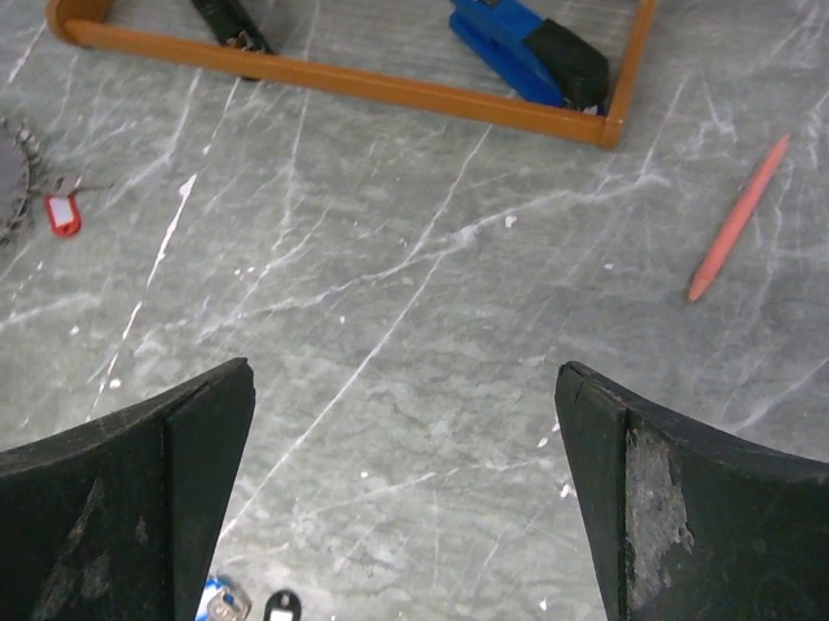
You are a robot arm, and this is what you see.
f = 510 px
- If I stand where the camera is, which way do I move my hand to go from the red tag at (61, 207) to the blue stapler, left or right?
- Right
- Trimming the image from the top edge downward, which of the red tag at (61, 207) or the blue stapler stays visible longer?
- The red tag
- When packing items in order from the camera's right side to its left side, would the gripper be packed after the red tag at (61, 207)?
- No
